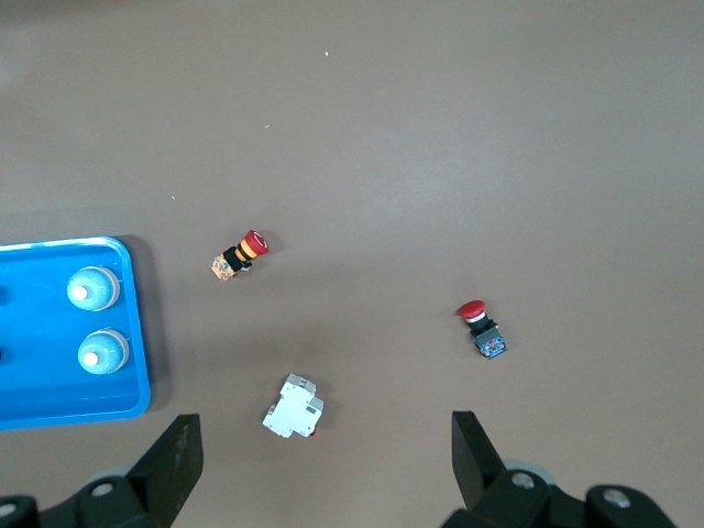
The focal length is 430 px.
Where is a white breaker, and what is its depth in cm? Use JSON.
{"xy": [293, 406], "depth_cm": 59.8}
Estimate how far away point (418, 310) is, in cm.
61.7
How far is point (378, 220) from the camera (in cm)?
60.4
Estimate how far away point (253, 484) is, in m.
0.65
